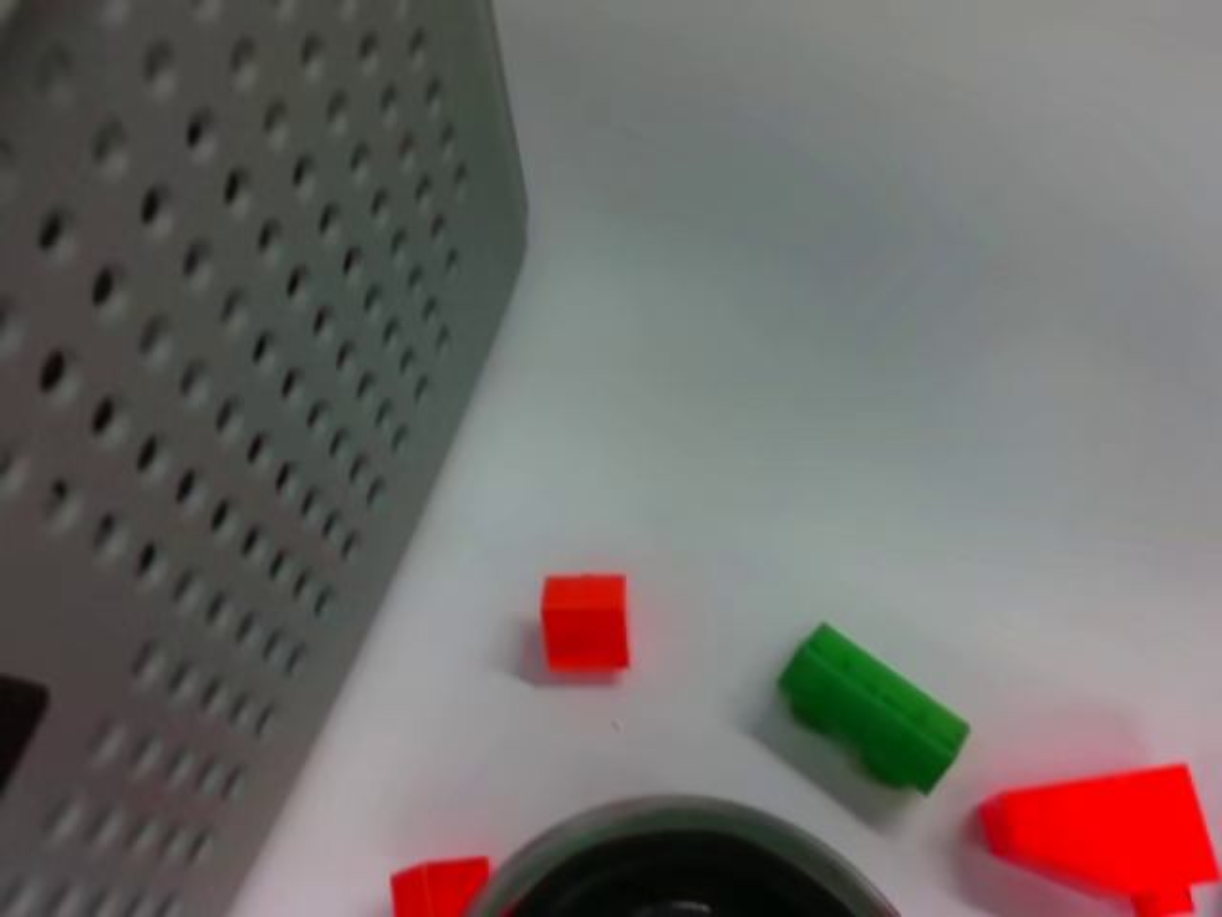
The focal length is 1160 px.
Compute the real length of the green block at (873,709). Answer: Lengthwise, the green block at (873,709) comes in at around 3.1cm.
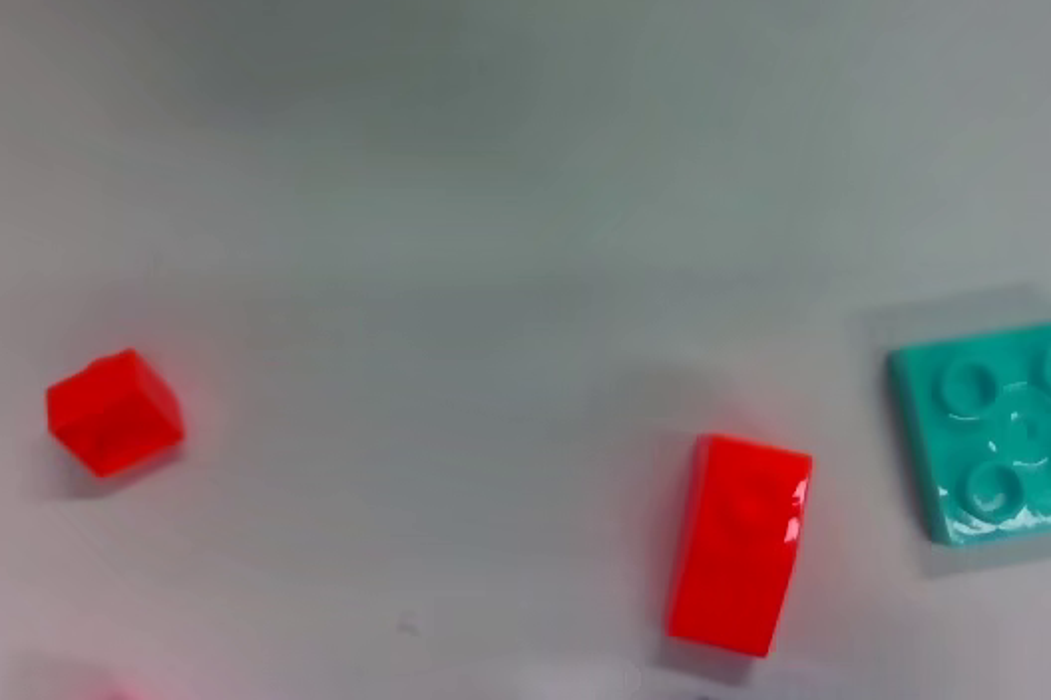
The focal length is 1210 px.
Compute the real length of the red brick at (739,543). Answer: Lengthwise, the red brick at (739,543) comes in at around 3.3cm.
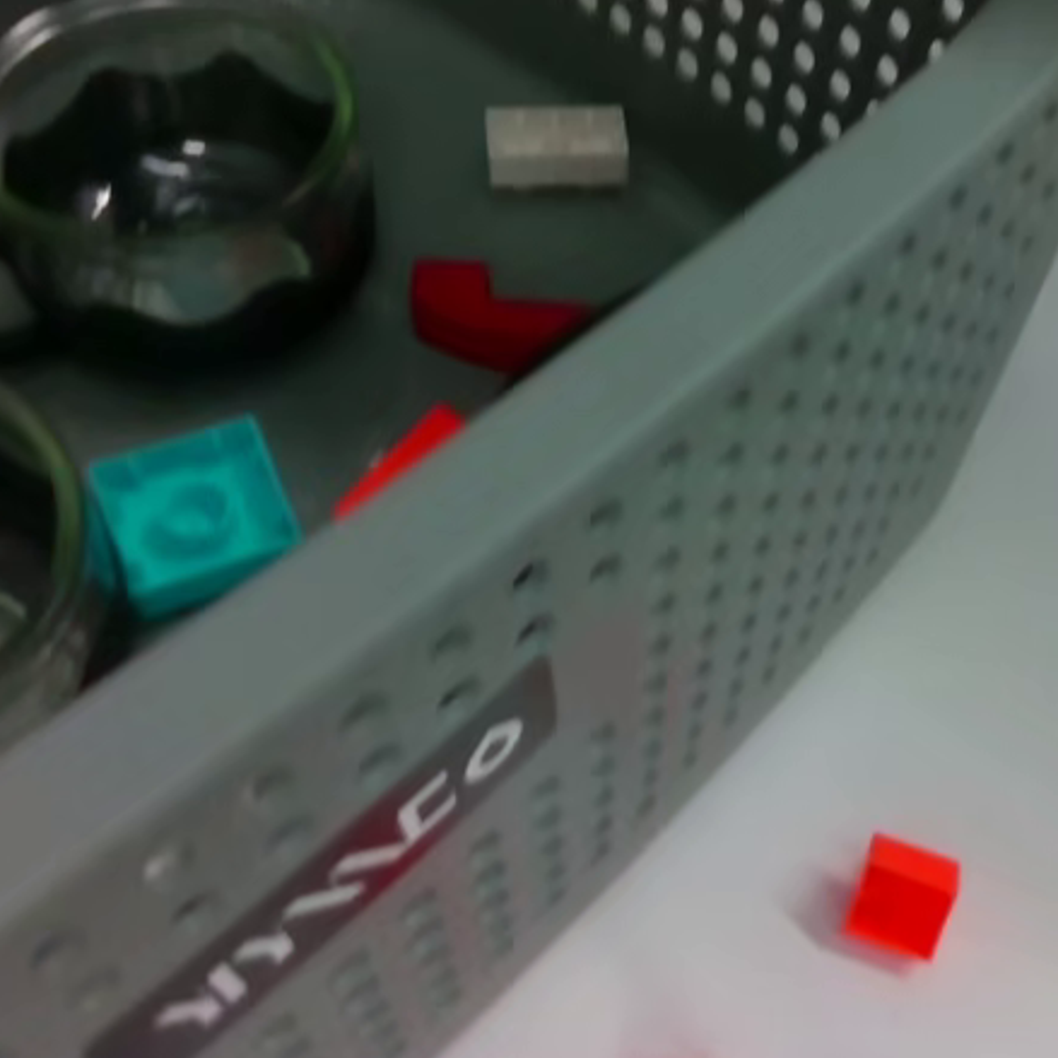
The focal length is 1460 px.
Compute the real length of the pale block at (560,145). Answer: Lengthwise, the pale block at (560,145) comes in at around 3.2cm.
